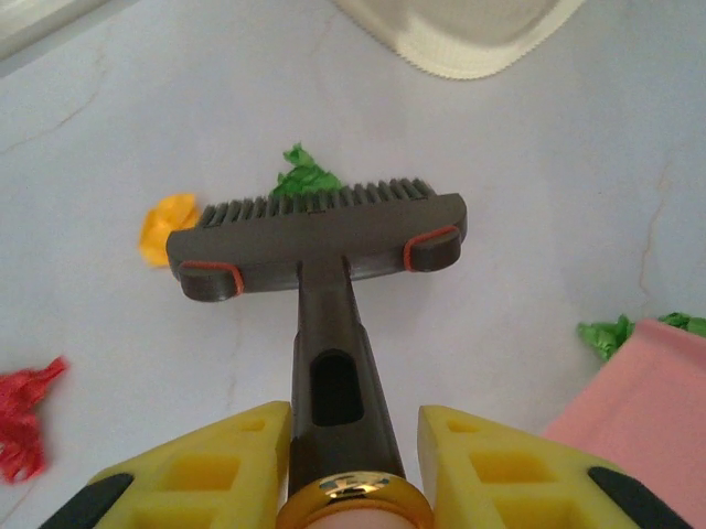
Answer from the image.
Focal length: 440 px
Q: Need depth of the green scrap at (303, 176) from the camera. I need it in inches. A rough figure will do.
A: Roughly 12 inches.
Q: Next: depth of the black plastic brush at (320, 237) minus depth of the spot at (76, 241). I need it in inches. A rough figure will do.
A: Roughly -4 inches.
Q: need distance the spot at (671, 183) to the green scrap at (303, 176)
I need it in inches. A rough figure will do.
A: Roughly 10 inches.
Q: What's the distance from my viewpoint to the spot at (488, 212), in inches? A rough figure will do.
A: Roughly 11 inches.
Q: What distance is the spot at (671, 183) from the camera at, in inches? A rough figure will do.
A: Roughly 12 inches.
